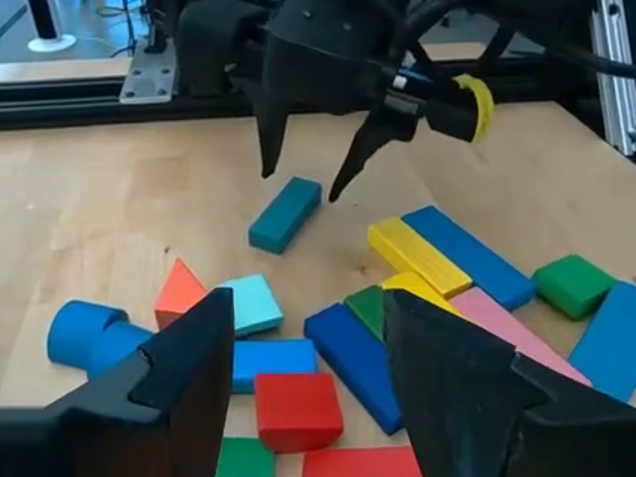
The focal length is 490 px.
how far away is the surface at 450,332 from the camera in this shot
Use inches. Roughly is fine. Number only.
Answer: 3
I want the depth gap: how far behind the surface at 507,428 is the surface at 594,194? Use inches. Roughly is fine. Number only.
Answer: 13
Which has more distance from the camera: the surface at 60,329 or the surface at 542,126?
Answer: surface at 542,126
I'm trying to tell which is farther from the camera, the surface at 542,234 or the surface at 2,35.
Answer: surface at 2,35
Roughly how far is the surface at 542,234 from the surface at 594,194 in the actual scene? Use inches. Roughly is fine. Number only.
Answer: 3
